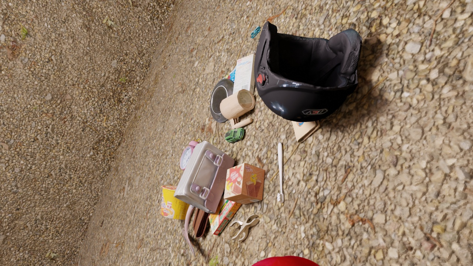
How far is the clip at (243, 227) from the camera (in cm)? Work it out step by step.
Opposite edges: (229, 226), (258, 216)
Physical span across the line of sight ≈ 8.8 cm
Span in the image = √((258 - 229)² + (226 - 216)²) = 31 px
Focal length ≈ 340 px
Distance from the camera = focal length × physical span / span in the image = 340 × 8.8 / 31 = 96.5 cm
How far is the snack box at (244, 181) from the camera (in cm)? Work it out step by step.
Opposite edges: (225, 182), (264, 182)
Physical span across the line of sight ≈ 11.5 cm
Span in the image = 264 - 225 = 39 px
Distance from the camera = focal length × physical span / span in the image = 340 × 11.5 / 39 = 100.3 cm
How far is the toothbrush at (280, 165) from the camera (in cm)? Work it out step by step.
Opposite edges: (280, 142), (280, 202)
Physical span across the line of sight ≈ 16.5 cm
Span in the image = 202 - 142 = 60 px
Distance from the camera = focal length × physical span / span in the image = 340 × 16.5 / 60 = 93.5 cm
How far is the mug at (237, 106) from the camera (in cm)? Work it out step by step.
Opposite edges: (222, 114), (254, 98)
Physical span across the line of sight ≈ 12.9 cm
Span in the image = √((254 - 222)² + (114 - 98)²) = 36 px
Distance from the camera = focal length × physical span / span in the image = 340 × 12.9 / 36 = 121.8 cm
